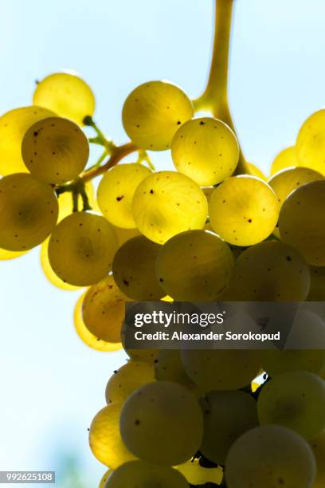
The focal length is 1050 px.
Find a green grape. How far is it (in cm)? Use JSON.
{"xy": [270, 460], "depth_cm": 17.8}
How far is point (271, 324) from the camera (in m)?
0.203
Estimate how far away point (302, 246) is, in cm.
21.7
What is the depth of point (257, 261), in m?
0.210
